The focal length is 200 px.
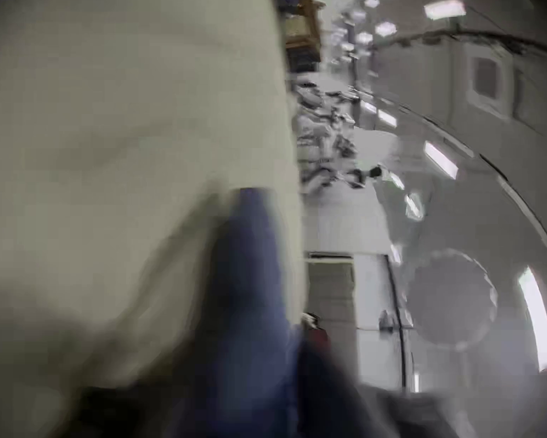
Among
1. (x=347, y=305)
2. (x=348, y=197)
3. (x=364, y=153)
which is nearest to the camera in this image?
(x=347, y=305)

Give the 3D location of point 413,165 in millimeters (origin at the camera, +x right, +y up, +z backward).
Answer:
(4428, 1778, -5326)

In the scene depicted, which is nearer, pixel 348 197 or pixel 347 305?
pixel 347 305

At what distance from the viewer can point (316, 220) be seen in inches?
133.91

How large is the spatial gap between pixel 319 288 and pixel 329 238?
194.5cm

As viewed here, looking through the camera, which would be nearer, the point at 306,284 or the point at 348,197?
the point at 306,284

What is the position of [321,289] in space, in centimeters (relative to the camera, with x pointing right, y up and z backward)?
(32.0, -45.8, -125.1)

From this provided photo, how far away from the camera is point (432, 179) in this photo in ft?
18.330

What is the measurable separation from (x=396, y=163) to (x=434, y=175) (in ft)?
5.637

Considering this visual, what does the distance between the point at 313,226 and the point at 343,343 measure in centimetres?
246.9

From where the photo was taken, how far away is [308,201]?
3734mm

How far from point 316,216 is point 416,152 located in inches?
178.78

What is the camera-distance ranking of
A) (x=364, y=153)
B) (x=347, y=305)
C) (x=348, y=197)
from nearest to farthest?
(x=347, y=305)
(x=348, y=197)
(x=364, y=153)

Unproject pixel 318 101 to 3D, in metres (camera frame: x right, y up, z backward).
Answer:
(0.823, 2.148, -3.264)

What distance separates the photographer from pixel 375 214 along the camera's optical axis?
3.286 m

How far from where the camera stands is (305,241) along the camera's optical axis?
10.382ft

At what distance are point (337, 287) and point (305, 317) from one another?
0.368 meters

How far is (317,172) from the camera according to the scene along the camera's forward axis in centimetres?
268.2

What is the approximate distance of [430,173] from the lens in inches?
207.08

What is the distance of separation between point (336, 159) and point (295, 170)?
1662 mm

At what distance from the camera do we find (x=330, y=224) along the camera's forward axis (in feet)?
10.797

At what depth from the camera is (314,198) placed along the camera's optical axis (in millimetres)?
3754
